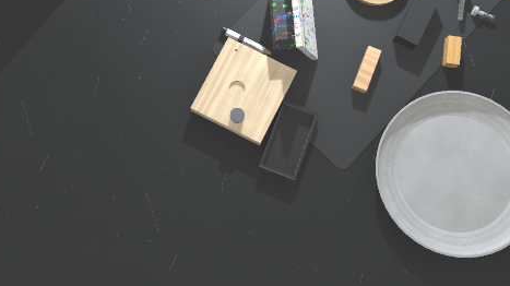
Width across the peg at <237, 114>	0.020 meters
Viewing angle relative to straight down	8°
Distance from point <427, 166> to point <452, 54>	0.169 meters
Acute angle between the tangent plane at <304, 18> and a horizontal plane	66°
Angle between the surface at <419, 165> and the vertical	90°
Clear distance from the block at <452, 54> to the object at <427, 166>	0.040 meters
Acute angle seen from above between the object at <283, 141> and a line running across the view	69°
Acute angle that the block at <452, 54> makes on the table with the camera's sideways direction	82°
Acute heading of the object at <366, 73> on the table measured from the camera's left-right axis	68°
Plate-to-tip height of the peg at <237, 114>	0.011 meters
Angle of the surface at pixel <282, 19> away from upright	90°
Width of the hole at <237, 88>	0.023 meters
